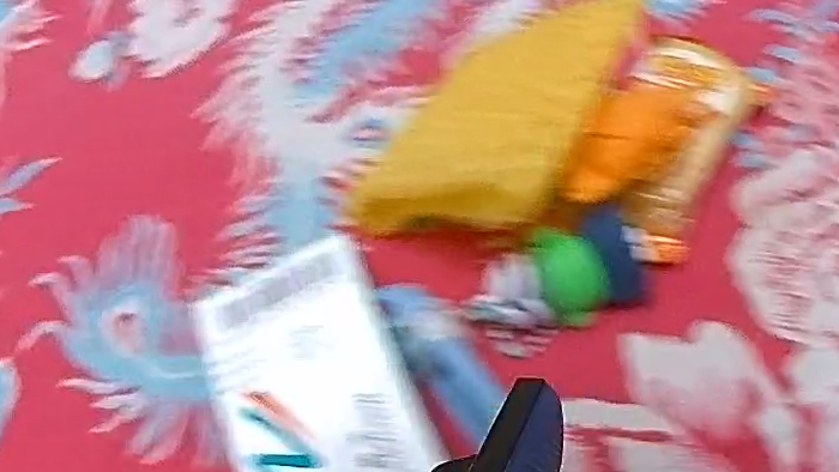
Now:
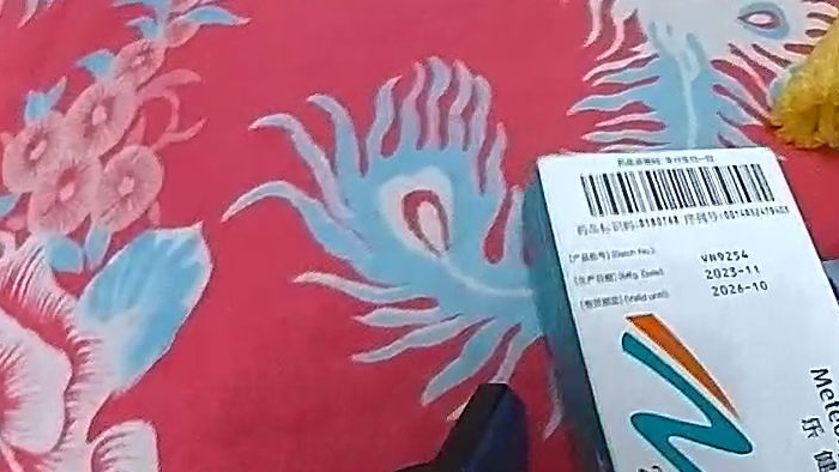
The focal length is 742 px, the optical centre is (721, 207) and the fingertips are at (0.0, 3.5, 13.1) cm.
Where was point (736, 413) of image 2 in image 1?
[313, 441]
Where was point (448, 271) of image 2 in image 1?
[145, 366]
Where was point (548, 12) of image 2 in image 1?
[210, 162]
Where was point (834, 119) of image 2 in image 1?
[387, 211]
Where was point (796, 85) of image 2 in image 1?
[361, 190]
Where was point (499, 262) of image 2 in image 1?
[176, 355]
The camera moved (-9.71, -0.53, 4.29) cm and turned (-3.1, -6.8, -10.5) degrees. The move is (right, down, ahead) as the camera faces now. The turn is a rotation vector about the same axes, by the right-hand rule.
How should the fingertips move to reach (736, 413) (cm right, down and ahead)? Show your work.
In image 1: (313, 441)
Lens distortion: too large to triangulate
Depth by eye ~ 11.7 cm
Right of the camera = (x - centre x) * depth / focal length = (736 - 721) * 11.7 / 742 = 0.2 cm
Down from the camera = (y - centre y) * depth / focal length = (413 - 207) * 11.7 / 742 = 3.2 cm
From the fingertips = (right, down, depth) - fingertips = (0.2, 3.2, 11.7) - (0.0, 3.5, 13.1) = (0.2, -0.3, -1.4) cm
Between the fingers? yes
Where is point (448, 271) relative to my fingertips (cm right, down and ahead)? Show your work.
In image 1: (145, 366)
Lens distortion: too large to triangulate
Depth by eye ~ 14.0 cm
Right of the camera ~ -5.4 cm
Down from the camera ~ 1.3 cm
From the fingertips = (right, down, depth) - fingertips = (-5.4, 1.3, 14.0) - (0.0, 3.5, 13.1) = (-5.4, -2.2, 0.9) cm
Between the fingers? no
